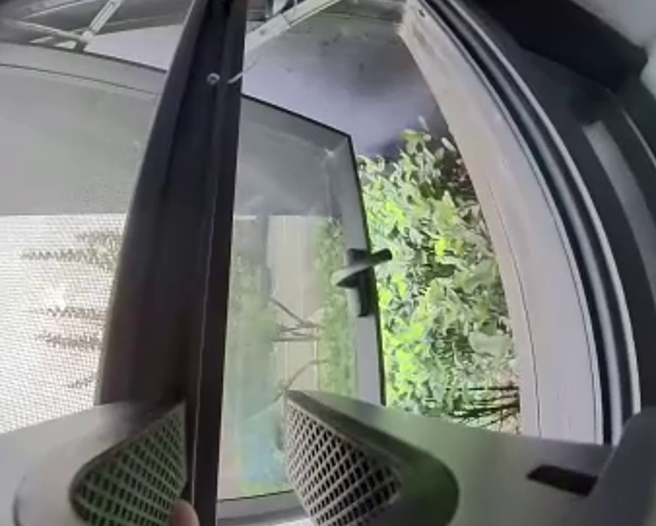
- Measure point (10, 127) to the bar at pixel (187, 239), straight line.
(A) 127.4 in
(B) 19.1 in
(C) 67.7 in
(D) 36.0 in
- (B) 19.1 in
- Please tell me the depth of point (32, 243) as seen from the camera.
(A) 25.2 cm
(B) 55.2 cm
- (A) 25.2 cm
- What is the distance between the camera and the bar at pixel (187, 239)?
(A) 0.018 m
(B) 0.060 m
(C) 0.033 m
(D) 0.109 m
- (D) 0.109 m
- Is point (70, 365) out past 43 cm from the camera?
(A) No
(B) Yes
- (A) No
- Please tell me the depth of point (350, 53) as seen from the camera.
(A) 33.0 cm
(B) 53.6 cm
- (B) 53.6 cm
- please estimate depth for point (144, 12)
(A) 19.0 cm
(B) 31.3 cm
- (B) 31.3 cm
